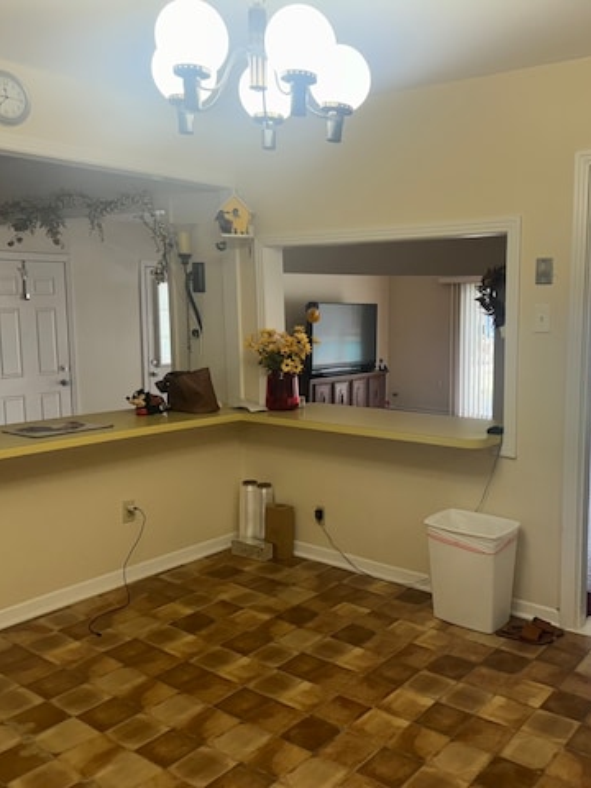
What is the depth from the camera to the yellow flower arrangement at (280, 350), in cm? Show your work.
Edge pixels: (247, 345), (313, 345)
Physical size across the line of sight ≈ 38.3 cm
Size in the image = 313 - 247 = 66 px
Focal length ≈ 710 px
Depth = focal length × physical size / size in the image = 710 × 38.3 / 66 = 412.0 cm
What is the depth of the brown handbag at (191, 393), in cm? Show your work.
Edge pixels: (158, 390), (215, 390)
Physical size across the line of sight ≈ 32.5 cm
Size in the image = 215 - 158 = 57 px
Depth = focal length × physical size / size in the image = 710 × 32.5 / 57 = 404.8 cm
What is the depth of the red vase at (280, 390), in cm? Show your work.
Edge pixels: (282, 373), (282, 411)
Physical size across the line of sight ≈ 22.6 cm
Size in the image = 411 - 373 = 38 px
Depth = focal length × physical size / size in the image = 710 × 22.6 / 38 = 422.3 cm
